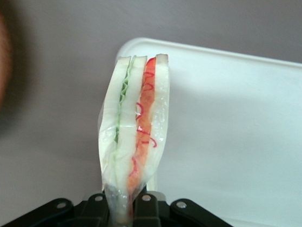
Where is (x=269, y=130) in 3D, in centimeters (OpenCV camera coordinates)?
(16.4, 2.4, 29.5)

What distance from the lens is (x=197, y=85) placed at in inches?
11.03

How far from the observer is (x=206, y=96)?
28.4 centimetres

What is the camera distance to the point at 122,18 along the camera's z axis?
0.261 m

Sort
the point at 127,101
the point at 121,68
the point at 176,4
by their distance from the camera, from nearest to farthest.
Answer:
1. the point at 127,101
2. the point at 121,68
3. the point at 176,4

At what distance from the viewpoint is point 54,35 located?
10.56 inches

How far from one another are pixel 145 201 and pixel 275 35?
25.8cm

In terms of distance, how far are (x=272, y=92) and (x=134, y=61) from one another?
20.6 cm

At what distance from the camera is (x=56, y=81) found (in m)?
0.286

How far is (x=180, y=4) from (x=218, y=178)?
248mm

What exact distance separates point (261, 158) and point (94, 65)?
270mm

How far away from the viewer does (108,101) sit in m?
0.146

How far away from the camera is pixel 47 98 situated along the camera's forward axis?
11.53 inches

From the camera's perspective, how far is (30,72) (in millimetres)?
283

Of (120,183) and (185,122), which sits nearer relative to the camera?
(120,183)

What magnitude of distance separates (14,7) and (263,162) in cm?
39.7

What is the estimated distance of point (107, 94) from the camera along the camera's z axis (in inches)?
5.87

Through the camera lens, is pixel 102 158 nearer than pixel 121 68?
Yes

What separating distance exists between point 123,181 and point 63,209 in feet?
0.111

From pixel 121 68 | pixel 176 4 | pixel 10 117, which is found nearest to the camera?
pixel 121 68

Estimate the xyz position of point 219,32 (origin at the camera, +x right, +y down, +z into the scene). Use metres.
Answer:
(0.085, -0.100, 0.262)

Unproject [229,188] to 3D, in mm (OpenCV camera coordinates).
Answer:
(121, 114, 323)

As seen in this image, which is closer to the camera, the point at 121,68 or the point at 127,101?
the point at 127,101
